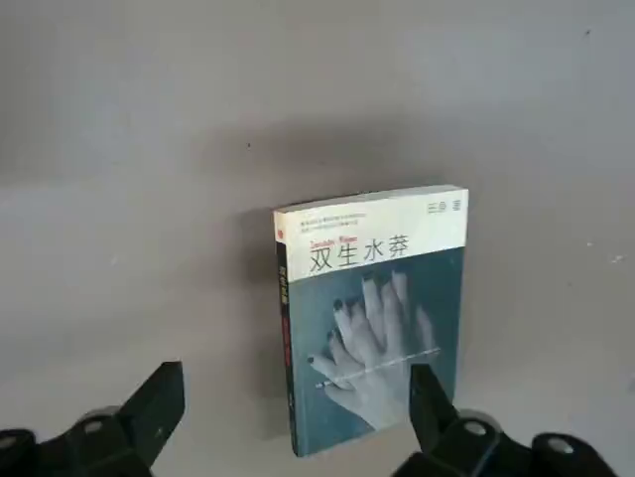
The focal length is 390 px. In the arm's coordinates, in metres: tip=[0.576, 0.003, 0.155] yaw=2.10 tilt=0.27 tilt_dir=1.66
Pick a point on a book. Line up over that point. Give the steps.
Book: pixel (372, 329)
Spot straight below the gripper: (262, 260)
Offset right in the image ≈ 0.085 m
Offset up in the image ≈ -0.058 m
Image right, in the arm's axes = (cos(yaw), sin(yaw)) = (cos(2.10), sin(2.10)) = (-0.505, 0.863)
Image up, in the arm's axes = (-sin(yaw), cos(yaw)) = (-0.863, -0.505)
Move = offset right · image right + offset up · image up = 0.085 · (-0.505, 0.863) + (-0.058) · (-0.863, -0.505) = (0.007, 0.103) m
New position = tip + move = (0.576, 0.003) + (0.007, 0.103) = (0.583, 0.106) m
Length of the move = √(0.007² + 0.103²) = 0.103 m
Lined up already (within 0.02 m)? 0.103 ≥ 0.02, so no
